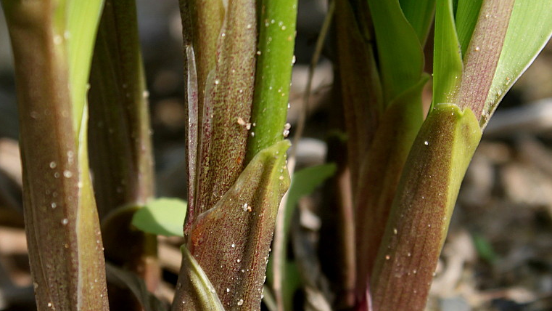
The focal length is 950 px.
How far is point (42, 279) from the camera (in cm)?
15.3
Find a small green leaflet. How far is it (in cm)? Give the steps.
Pixel: (161, 216)
Edge pixels: (132, 221), (185, 213)
Apparent span = sqrt((185 - 132)**2 + (221 - 213)**2) = 54 px
Physical span ~ 1.0 cm
Depth = focal length * physical span / apparent span = 950 * 1.0 / 54 = 17.6 cm
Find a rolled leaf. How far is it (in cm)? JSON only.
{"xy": [223, 307], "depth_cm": 16.2}
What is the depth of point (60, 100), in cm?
13.7
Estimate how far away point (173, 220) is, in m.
0.180
